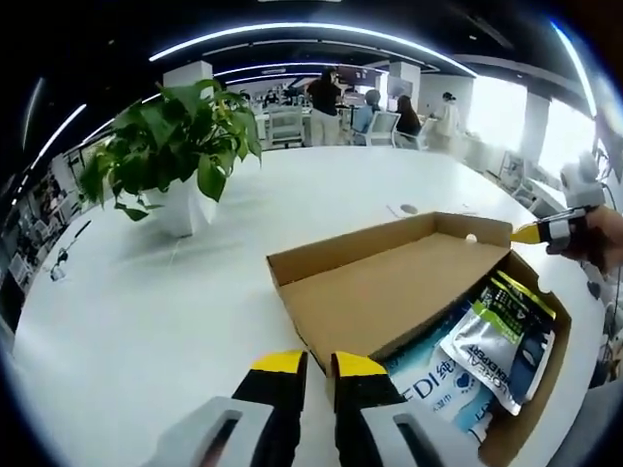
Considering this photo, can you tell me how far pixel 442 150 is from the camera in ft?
8.616

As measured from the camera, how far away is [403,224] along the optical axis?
0.973 ft

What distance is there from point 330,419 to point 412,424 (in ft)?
0.482

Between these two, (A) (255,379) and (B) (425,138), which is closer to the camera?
(A) (255,379)

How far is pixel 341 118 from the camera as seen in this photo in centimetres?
238.8

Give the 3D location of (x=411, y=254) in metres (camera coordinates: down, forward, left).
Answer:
(0.027, 0.265, -0.137)

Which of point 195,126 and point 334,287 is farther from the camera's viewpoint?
point 195,126

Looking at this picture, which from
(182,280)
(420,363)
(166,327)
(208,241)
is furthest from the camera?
(208,241)

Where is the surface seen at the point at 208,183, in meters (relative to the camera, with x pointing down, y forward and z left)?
(-0.072, 0.263, 0.143)

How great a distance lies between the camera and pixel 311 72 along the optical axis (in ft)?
14.155

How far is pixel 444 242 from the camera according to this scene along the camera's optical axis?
27.8 cm

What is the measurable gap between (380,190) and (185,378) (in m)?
0.542

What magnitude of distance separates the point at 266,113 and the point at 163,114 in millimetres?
2895

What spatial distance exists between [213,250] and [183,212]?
3.79 inches

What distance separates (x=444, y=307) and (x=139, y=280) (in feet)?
1.455

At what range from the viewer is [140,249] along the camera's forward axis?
34.9 centimetres

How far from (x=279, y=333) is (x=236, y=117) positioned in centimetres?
34.6

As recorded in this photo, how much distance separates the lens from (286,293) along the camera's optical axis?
0.739ft

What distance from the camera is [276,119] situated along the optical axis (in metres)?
2.562

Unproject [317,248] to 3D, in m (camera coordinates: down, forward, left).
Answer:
(0.018, 0.254, -0.007)

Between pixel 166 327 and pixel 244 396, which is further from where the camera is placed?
pixel 166 327

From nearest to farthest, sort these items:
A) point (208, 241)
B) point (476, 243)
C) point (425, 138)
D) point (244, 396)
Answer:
point (244, 396) → point (476, 243) → point (208, 241) → point (425, 138)

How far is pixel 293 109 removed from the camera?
257.8 cm
